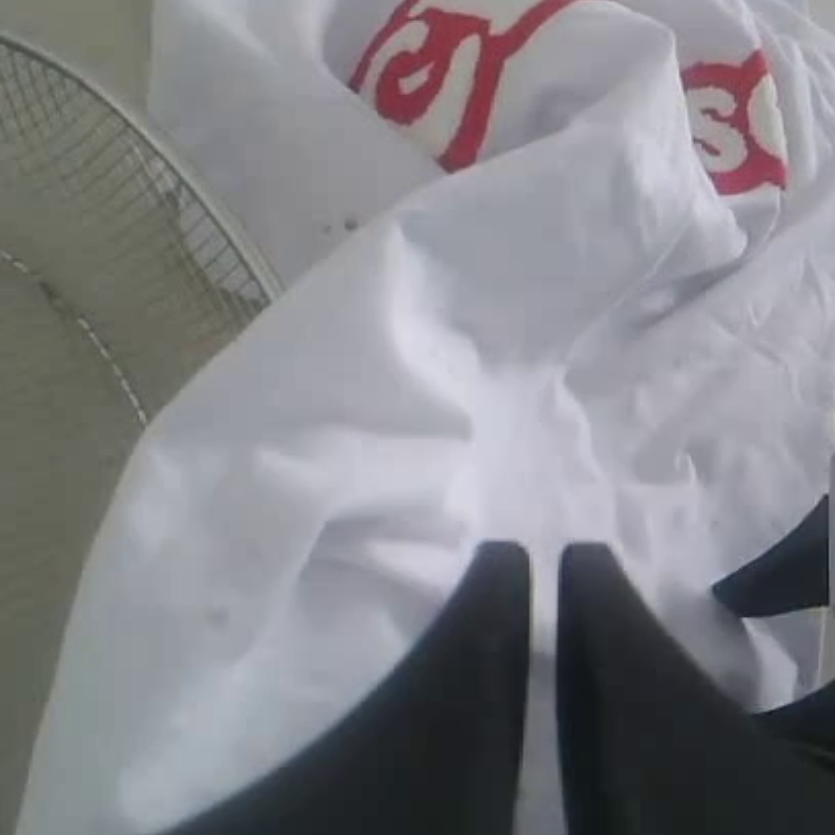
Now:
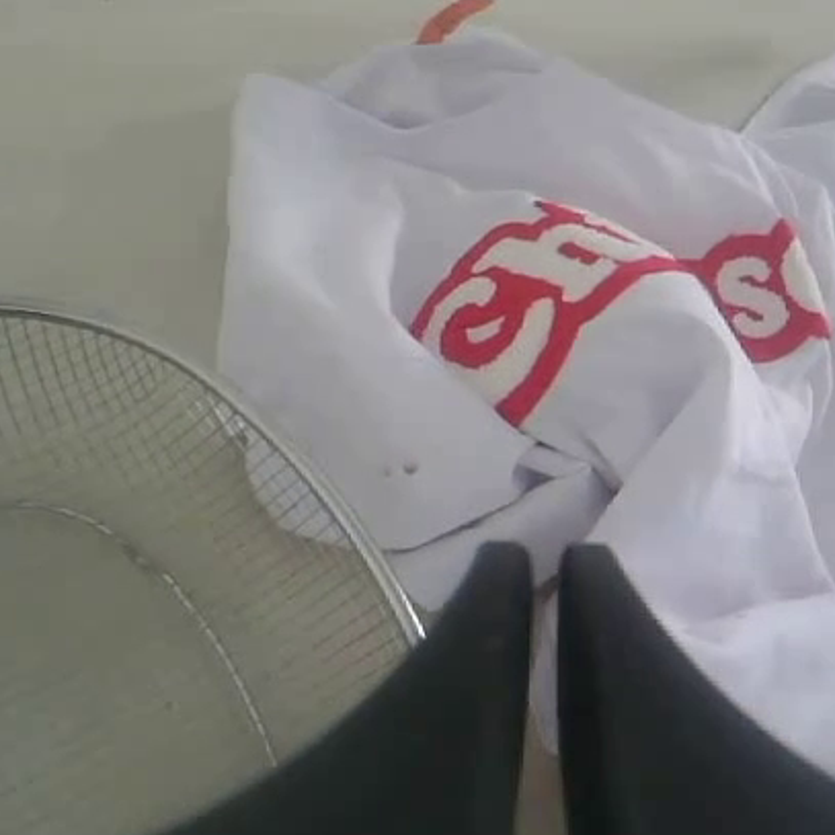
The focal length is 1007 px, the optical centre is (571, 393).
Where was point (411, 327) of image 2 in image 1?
[349, 82]
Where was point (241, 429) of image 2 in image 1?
[160, 171]
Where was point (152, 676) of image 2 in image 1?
[71, 412]
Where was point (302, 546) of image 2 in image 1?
[228, 301]
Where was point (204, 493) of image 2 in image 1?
[125, 238]
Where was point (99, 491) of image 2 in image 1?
[14, 226]
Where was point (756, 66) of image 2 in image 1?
out of view
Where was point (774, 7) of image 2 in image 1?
out of view
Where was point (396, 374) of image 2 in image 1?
[328, 126]
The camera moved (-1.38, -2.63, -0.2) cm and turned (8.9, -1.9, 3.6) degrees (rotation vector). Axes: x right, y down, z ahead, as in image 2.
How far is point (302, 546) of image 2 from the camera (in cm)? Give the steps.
Match in image 1: (228, 301)
Lens distortion: small
Without the rotation = (228, 301) rotated by (-8.9, 1.9, -3.6) degrees = (265, 478)
Parallax in y = 478 − 546 = -68 px
Pixels from centre = 478 − 393 = 85 px
Depth = (focal length × move down − pixels from centre × move ahead) ÷ parallax = (1007 × (-2.63) − 85 × (-0.2)) ÷ (-68) = (-2648.41 − (-17)) ÷ (-68) = -2631.41 ÷ (-68) = 38.7 cm
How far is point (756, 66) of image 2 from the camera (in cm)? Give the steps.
Match in image 1: out of view, so can't triangulate
Depth by eye ≈ 63.7 cm
